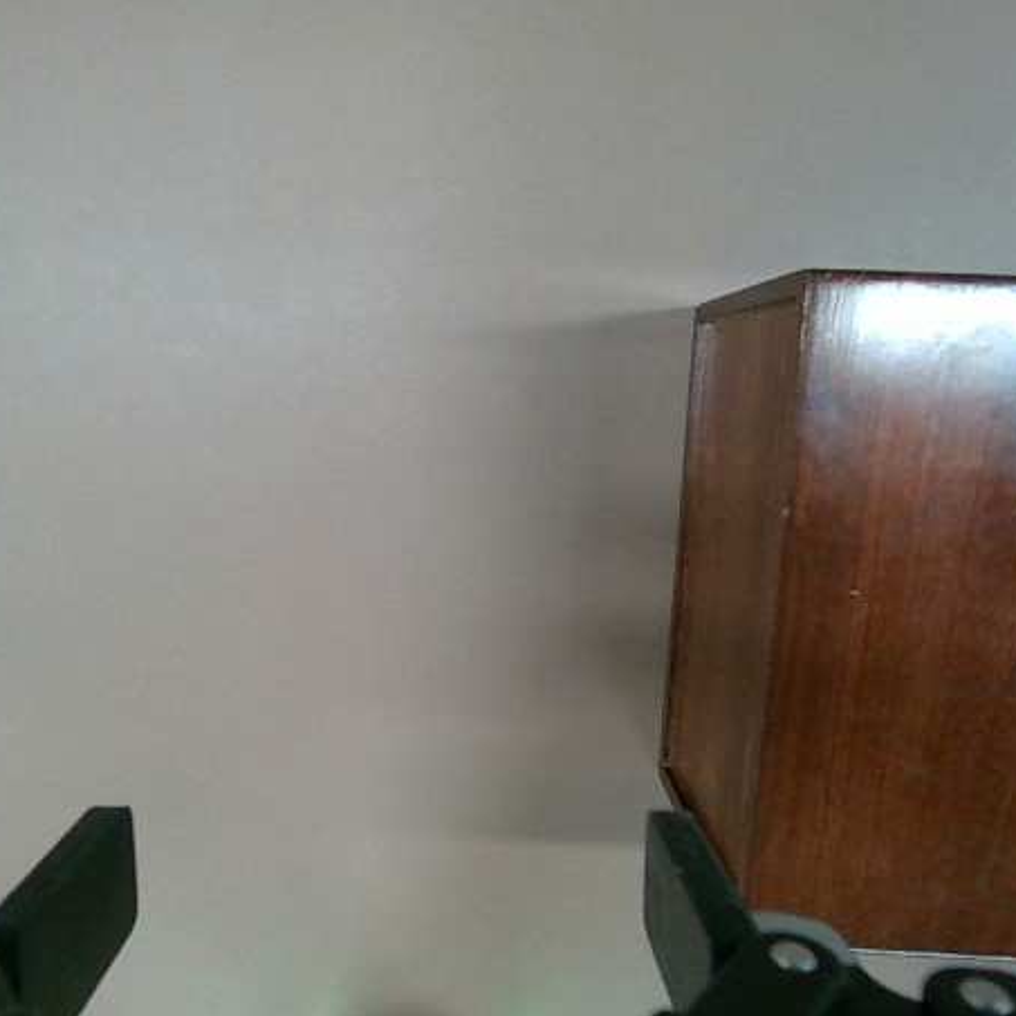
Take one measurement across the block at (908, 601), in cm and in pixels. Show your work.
True span ≈ 34.0 cm
Endpoints: (908, 274), (908, 947)
Apparent span = 947 - 274 = 673 px
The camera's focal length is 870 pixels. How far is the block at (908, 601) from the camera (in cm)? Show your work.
Distance = focal length * true span / apparent span = 870 * 34.0 / 673 = 44.0 cm
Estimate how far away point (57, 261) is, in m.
0.62
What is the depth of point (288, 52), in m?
0.59
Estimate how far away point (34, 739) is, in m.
0.68
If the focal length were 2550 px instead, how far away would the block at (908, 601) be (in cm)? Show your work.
Distance = focal length * true span / apparent span = 2550 * 34.0 / 673 = 128.8 cm
